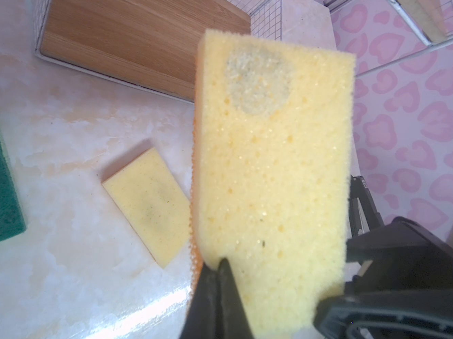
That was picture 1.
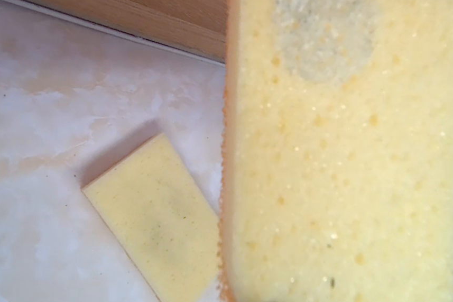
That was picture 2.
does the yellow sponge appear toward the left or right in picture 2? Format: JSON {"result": "left"}
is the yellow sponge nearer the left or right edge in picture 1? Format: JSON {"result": "left"}
